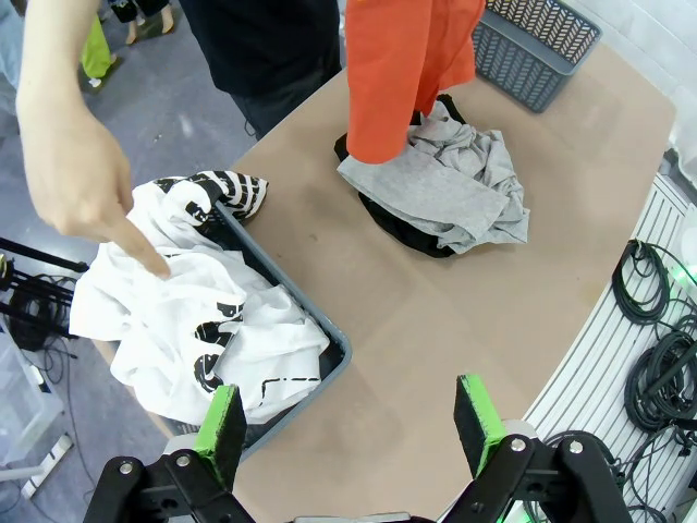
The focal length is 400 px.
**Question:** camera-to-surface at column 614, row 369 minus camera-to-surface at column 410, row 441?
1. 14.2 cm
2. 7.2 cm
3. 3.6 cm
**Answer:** 1. 14.2 cm

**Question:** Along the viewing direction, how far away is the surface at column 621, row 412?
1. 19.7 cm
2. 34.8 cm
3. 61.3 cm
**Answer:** 3. 61.3 cm

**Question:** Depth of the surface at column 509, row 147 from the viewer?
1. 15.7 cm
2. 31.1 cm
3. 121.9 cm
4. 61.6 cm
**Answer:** 4. 61.6 cm

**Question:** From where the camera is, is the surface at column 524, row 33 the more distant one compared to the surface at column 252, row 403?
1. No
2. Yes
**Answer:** 2. Yes

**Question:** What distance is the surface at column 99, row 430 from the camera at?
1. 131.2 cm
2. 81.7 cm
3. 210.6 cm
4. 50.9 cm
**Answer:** 1. 131.2 cm

